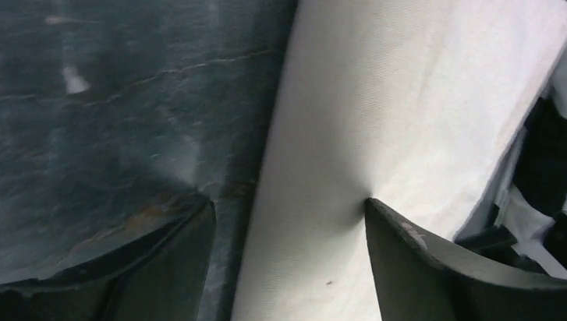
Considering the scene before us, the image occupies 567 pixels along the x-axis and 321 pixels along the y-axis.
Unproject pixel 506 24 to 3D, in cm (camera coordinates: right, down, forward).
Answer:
(11.3, -6.9, 16.7)

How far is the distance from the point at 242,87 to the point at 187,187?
0.152ft

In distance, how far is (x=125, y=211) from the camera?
125mm

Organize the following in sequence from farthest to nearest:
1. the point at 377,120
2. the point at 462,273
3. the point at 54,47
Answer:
the point at 377,120
the point at 54,47
the point at 462,273

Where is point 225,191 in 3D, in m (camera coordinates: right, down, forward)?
(-0.026, 0.014, 0.153)

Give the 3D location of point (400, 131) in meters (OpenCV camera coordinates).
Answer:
(0.053, -0.013, 0.150)

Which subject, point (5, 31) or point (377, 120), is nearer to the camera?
point (5, 31)

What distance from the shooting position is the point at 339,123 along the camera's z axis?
0.424 feet

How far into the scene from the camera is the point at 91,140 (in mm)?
108

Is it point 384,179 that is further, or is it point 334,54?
point 384,179

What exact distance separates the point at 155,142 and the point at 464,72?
145mm

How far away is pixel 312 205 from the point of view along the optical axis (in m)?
0.14

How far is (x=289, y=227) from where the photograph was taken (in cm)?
14.0

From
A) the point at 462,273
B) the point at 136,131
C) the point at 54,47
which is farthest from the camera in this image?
the point at 136,131

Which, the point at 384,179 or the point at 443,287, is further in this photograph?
the point at 384,179

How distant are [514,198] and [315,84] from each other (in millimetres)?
529

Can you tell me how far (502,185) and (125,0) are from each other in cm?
57.7

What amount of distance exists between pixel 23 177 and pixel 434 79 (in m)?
0.16

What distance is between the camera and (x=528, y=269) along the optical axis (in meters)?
0.29

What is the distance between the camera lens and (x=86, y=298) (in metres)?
0.06

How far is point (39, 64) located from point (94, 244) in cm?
6.4

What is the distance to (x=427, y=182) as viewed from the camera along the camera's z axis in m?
0.18

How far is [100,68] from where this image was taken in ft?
0.33
